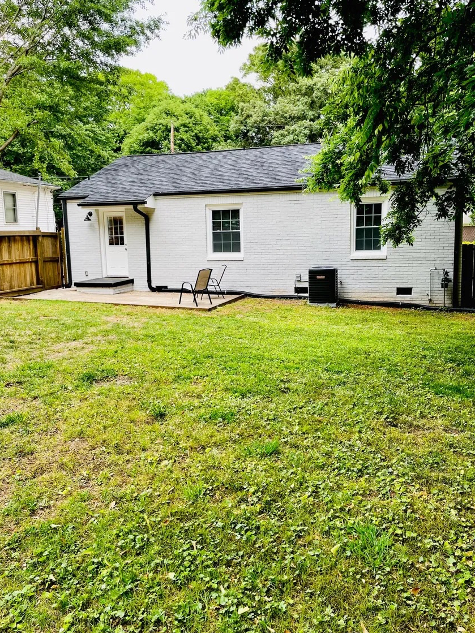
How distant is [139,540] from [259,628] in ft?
2.85

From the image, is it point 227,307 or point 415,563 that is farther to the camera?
point 227,307

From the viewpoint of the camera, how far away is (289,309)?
1006 centimetres

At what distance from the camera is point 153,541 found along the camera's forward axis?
2.54 m

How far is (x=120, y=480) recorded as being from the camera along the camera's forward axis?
124 inches

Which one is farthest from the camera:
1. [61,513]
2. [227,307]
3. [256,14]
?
[227,307]

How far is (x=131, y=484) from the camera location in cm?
309

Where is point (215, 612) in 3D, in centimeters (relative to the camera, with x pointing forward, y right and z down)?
(209, -10, 141)

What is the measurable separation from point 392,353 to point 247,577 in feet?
14.7

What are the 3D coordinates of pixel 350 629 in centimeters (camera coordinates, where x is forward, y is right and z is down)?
(198, 51, 142)

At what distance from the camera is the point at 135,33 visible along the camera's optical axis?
379 inches

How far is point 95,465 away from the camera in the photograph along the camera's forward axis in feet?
11.0

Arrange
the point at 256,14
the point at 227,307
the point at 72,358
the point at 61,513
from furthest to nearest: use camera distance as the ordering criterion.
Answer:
the point at 227,307 > the point at 72,358 > the point at 256,14 > the point at 61,513

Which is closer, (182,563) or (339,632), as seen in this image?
(339,632)

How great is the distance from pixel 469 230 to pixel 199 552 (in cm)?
3568

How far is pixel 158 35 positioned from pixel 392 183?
21.2 feet

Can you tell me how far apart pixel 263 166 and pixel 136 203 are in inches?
157

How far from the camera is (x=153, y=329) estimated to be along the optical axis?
296 inches

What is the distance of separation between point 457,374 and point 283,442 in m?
2.77

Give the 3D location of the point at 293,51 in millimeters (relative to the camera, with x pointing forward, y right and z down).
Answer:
(4900, 644, -3045)

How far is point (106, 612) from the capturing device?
2.09 m

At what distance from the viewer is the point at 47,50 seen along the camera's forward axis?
9.29 m

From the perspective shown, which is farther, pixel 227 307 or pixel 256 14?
pixel 227 307
